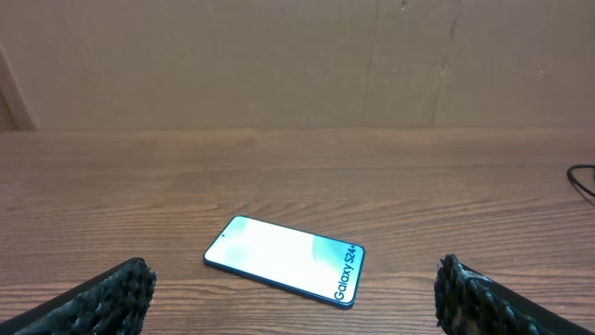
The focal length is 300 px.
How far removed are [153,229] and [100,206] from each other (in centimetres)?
10.0

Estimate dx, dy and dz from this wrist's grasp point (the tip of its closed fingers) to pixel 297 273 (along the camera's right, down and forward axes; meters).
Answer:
(-0.001, 0.068, 0.198)

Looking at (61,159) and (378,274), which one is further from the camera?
(61,159)

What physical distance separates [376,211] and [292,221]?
0.358ft

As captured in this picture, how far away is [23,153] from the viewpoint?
52.2cm

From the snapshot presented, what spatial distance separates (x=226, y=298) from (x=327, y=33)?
46.4 centimetres

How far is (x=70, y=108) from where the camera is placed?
23.18 inches

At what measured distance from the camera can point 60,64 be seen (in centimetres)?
54.8

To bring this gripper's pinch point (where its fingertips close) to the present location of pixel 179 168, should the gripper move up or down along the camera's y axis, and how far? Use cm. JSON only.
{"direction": "up", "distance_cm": 3.2}

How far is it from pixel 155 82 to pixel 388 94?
451 mm

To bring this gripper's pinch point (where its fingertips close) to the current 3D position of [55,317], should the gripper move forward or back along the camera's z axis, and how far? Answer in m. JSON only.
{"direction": "back", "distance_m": 0.035}

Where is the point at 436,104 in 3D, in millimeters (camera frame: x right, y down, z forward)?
(282, -129, 616)

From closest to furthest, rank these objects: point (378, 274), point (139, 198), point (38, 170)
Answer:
1. point (378, 274)
2. point (139, 198)
3. point (38, 170)

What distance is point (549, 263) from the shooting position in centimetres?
31.5

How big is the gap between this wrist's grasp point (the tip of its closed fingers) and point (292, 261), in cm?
21.7

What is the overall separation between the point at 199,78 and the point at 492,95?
1.918 feet

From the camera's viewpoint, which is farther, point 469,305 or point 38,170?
point 38,170

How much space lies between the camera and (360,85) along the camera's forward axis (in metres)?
0.59

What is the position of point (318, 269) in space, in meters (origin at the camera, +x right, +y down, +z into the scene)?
(0.019, 0.099, 0.296)

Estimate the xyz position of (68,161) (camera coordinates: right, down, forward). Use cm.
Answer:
(-38.4, -1.1, 49.9)

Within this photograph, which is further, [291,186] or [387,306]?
[291,186]

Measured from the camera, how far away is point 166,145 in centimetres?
54.8

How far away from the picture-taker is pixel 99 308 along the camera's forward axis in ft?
0.24

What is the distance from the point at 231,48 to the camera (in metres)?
0.55

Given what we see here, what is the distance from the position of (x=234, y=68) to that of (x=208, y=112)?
10.4 centimetres

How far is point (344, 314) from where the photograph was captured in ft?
0.87

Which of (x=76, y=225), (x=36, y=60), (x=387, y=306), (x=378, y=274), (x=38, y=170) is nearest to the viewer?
(x=387, y=306)
